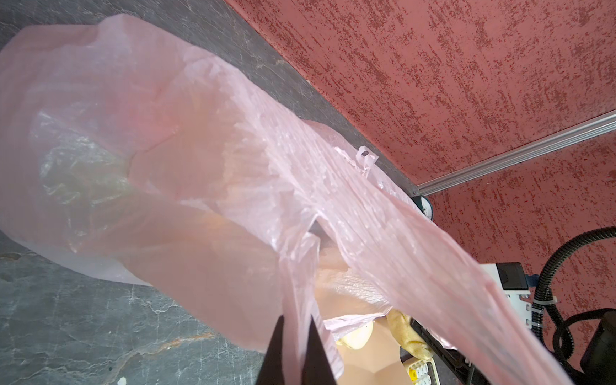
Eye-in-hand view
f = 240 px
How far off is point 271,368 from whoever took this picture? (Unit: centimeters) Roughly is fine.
7cm
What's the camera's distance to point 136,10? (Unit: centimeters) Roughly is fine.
31cm
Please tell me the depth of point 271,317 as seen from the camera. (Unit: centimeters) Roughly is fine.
13cm
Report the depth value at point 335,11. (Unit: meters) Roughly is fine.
0.49m
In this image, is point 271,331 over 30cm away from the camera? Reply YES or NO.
NO
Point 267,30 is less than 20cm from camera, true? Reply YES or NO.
NO
